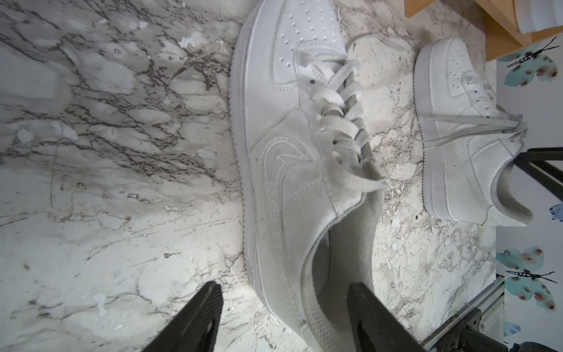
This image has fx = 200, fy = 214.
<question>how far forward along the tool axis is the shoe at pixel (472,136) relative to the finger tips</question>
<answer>About 213 millimetres.</answer>
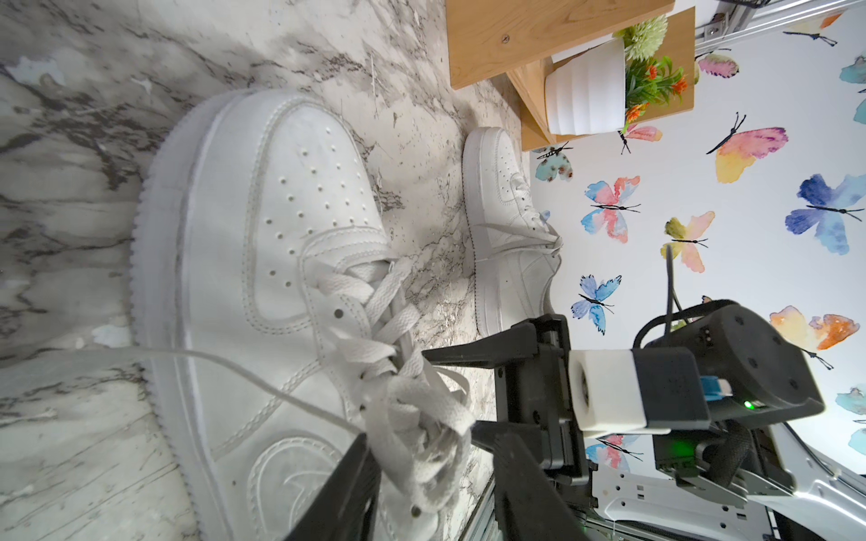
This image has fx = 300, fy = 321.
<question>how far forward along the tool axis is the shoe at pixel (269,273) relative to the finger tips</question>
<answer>About 42 millimetres.</answer>
